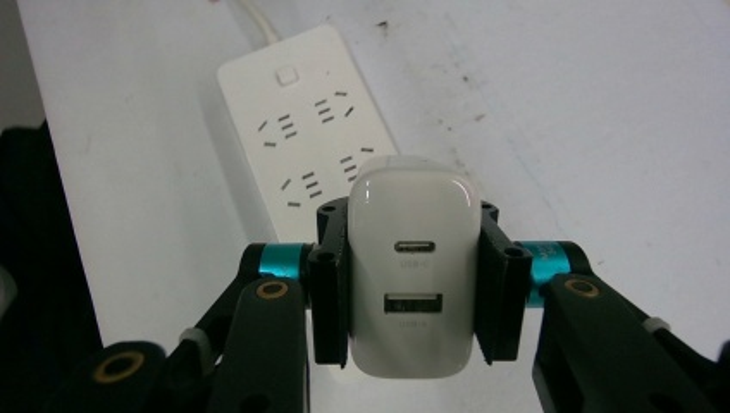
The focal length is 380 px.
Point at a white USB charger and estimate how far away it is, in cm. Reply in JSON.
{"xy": [410, 265], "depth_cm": 8.7}
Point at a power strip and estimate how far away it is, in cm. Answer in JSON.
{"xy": [305, 129], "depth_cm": 23.5}
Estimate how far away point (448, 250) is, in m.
0.09
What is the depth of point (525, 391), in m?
0.22
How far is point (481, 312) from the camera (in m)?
0.09
